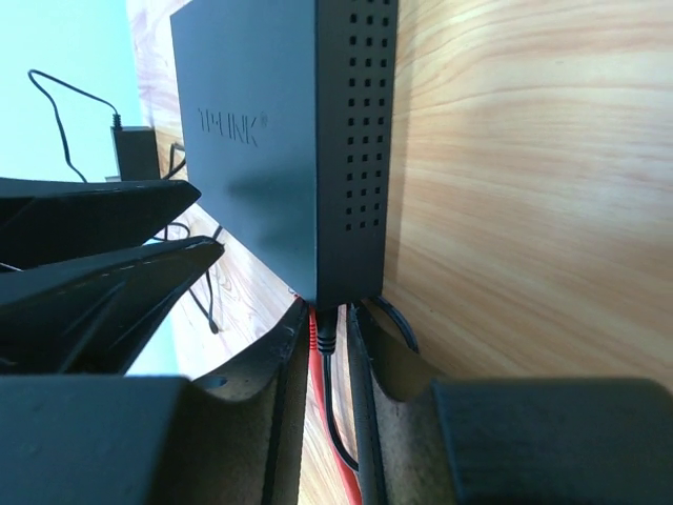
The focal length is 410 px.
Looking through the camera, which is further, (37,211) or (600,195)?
(37,211)

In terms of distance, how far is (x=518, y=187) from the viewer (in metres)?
0.09

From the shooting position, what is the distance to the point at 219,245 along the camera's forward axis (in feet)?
0.55

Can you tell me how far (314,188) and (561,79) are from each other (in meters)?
0.06

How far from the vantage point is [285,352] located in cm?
9.2

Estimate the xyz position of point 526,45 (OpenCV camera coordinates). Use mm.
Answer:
(38, -40, 79)

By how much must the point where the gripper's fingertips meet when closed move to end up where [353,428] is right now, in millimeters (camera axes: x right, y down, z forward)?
(10, 55, 22)

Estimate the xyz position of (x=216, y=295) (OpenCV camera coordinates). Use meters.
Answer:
(-0.099, 0.038, 0.347)

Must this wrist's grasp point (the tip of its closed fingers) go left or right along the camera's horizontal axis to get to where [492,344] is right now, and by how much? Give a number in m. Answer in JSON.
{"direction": "right", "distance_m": 0.040}

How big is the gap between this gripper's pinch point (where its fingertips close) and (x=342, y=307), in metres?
0.008

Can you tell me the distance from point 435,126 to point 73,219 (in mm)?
153

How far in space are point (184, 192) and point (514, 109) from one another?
0.488 feet

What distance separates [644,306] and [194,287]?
408 millimetres

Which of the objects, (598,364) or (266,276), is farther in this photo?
(266,276)

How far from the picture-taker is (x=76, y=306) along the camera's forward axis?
14.3cm

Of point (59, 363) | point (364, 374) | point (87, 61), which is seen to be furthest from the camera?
point (87, 61)

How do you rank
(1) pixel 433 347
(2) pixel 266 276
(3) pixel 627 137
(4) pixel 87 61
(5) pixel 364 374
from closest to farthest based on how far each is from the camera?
(3) pixel 627 137, (5) pixel 364 374, (1) pixel 433 347, (2) pixel 266 276, (4) pixel 87 61

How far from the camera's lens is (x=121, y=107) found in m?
0.56

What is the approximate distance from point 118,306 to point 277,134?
0.302 feet

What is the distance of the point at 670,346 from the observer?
0.07 metres

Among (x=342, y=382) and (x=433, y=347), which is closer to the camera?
(x=433, y=347)

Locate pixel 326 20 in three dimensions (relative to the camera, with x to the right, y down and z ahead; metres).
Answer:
(-0.001, -0.055, 0.096)

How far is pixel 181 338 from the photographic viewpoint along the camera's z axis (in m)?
0.59

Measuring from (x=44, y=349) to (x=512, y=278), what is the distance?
0.16m

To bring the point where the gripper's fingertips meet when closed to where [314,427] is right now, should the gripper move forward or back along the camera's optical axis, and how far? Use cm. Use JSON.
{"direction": "forward", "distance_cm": 6.0}

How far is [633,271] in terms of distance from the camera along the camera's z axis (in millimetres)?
70

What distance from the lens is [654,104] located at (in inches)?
2.48
